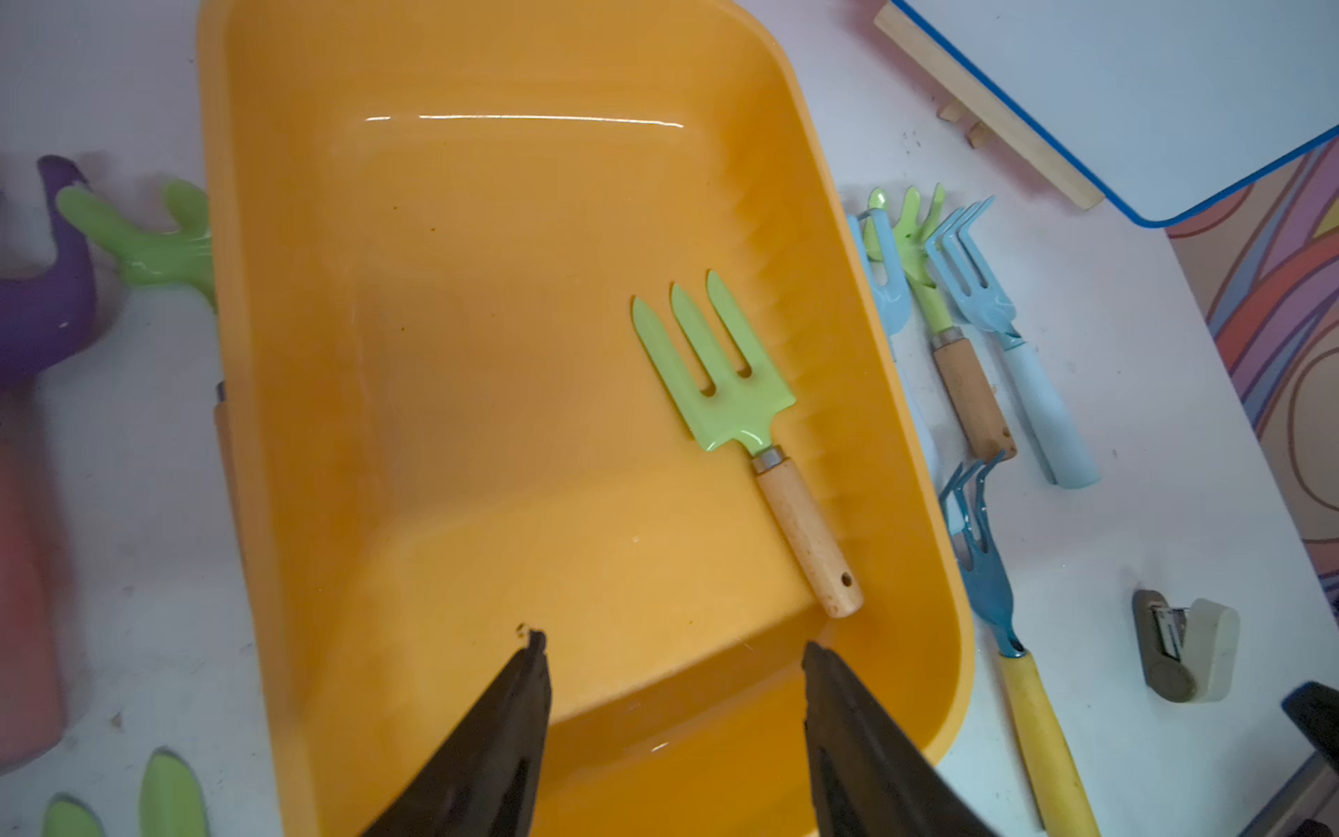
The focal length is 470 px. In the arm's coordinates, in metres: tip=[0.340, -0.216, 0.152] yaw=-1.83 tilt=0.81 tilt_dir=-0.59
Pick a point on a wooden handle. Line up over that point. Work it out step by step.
Wooden handle: at (788, 495)
Going straight down, the gripper lands at: (578, 611)
Gap right in the picture ≈ 0.104 m
Gap up in the picture ≈ 0.051 m
Picture right, in the arm's axes = (cos(yaw), sin(yaw)) = (cos(-1.83), sin(-1.83)) = (-0.256, -0.967)
Picture up, in the arm's axes = (-sin(yaw), cos(yaw)) = (0.967, -0.256)
Move = gap right × picture right + gap up × picture up = 0.104 × (-0.256, -0.967) + 0.051 × (0.967, -0.256) = (0.023, -0.114) m
New position = tip + move = (0.340, -0.216) + (0.023, -0.114) = (0.363, -0.330) m
Length of the move = √(0.023² + (-0.114)²) = 0.116 m
Already lined up (within 0.02 m)? 0.116 ≥ 0.02, so no
